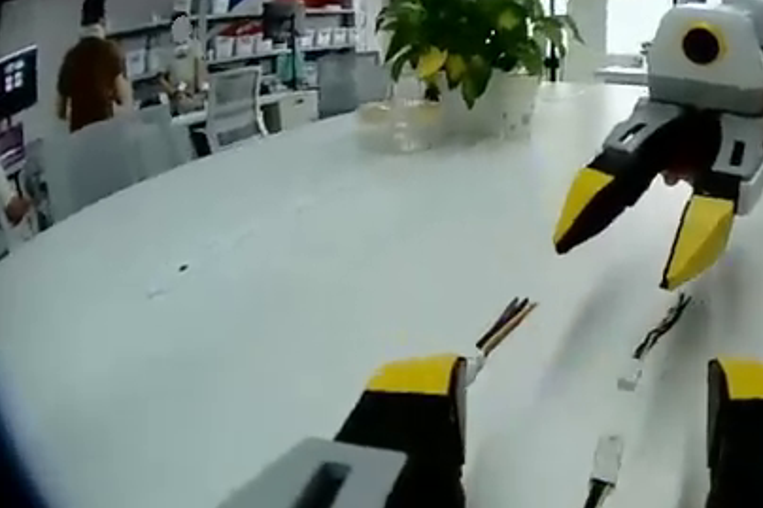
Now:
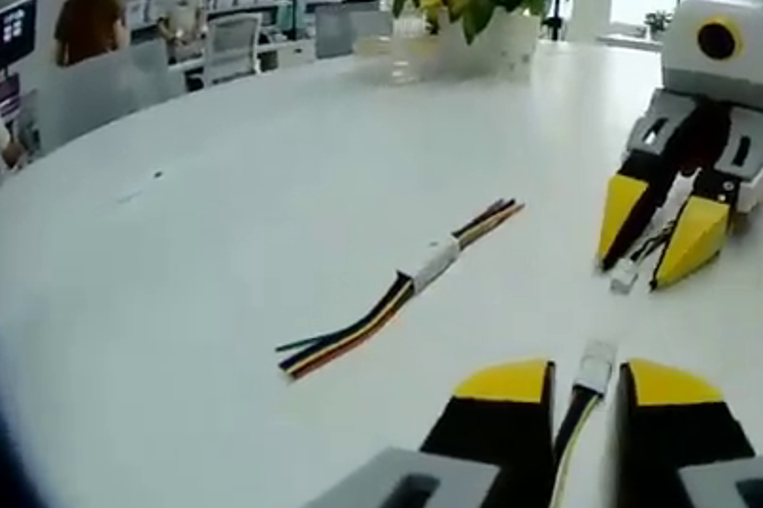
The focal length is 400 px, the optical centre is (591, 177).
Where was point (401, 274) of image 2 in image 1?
hidden
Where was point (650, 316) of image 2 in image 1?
[654, 409]
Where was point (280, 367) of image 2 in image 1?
hidden
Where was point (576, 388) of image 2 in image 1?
[592, 480]
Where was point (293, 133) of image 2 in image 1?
[307, 217]
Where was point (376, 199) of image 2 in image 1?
[399, 300]
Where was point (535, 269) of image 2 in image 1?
[551, 370]
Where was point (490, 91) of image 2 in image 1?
[493, 158]
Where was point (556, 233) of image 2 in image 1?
[567, 330]
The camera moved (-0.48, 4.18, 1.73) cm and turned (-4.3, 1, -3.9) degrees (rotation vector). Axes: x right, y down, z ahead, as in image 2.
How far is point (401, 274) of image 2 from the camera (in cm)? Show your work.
Same point in image 1: hidden, so can't triangulate
Estimated depth ≈ 14.9 cm
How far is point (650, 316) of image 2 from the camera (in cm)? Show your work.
Same point in image 1: (654, 409)
Lens distortion: too large to triangulate
Estimated depth ≈ 15.7 cm
